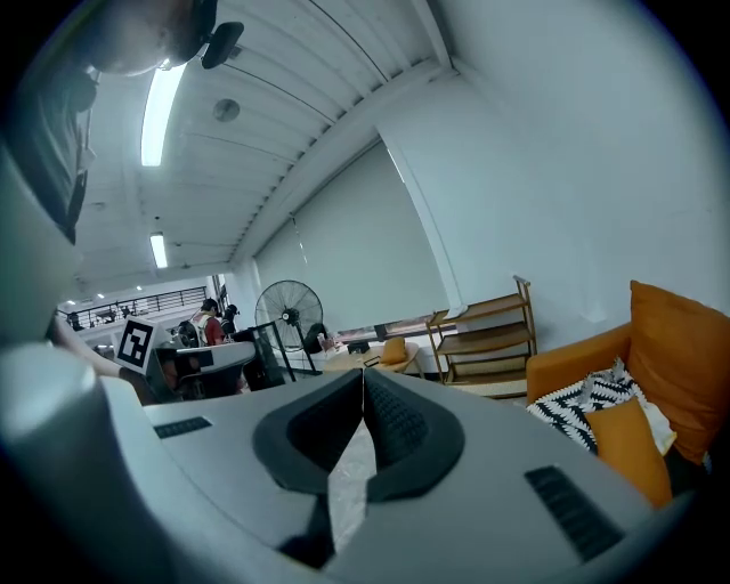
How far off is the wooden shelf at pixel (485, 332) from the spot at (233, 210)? 359 centimeters.
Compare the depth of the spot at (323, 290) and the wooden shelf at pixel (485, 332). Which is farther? The spot at (323, 290).
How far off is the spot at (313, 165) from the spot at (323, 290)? 160 centimeters.
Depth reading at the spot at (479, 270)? 116 centimeters.
